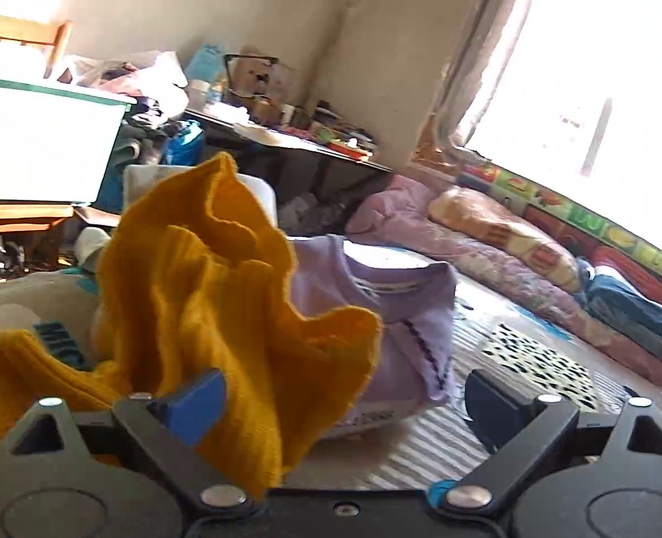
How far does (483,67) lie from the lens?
157.0 centimetres

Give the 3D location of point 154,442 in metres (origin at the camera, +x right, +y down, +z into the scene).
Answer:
(-0.035, 0.034, 0.072)

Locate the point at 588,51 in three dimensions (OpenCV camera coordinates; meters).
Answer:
(1.196, -1.038, 1.478)

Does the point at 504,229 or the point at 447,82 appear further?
the point at 447,82

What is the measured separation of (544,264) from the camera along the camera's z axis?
1234mm

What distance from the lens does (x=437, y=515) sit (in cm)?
5.4

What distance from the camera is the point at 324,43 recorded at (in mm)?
2089

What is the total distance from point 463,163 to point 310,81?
0.958 metres

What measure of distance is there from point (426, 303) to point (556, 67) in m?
1.772

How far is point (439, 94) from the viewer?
1626 mm

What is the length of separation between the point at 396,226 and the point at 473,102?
75.9 cm

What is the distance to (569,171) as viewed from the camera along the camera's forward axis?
161.2 cm

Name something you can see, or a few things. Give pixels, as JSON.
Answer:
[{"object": "crumpled mustard-yellow knit", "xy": [211, 308]}, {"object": "lilac garment", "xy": [390, 308]}]

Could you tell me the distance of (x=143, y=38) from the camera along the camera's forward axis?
1.325 meters

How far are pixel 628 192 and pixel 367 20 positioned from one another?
5.033 feet

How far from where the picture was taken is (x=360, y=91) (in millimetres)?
1941

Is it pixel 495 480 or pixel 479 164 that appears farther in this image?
pixel 479 164

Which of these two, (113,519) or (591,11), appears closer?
(113,519)
